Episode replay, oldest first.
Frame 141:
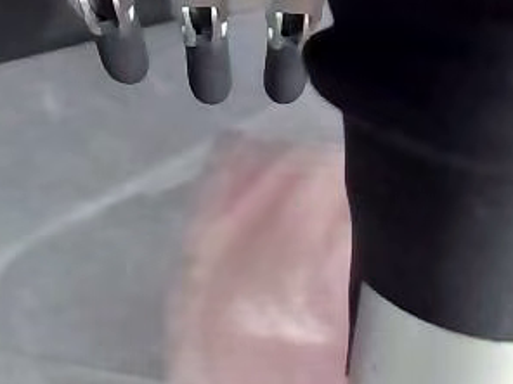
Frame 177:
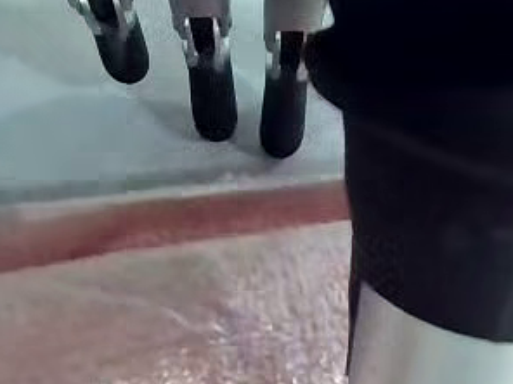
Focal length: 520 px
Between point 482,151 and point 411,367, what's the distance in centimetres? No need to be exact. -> 3
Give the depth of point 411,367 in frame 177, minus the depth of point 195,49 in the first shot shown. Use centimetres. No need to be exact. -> -9
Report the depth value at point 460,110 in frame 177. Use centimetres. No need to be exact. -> 5
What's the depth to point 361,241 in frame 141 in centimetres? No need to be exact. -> 7
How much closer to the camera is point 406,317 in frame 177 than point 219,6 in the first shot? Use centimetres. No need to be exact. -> 8
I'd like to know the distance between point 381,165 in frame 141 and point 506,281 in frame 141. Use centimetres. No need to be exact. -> 2
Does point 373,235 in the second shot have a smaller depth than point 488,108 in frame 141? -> no
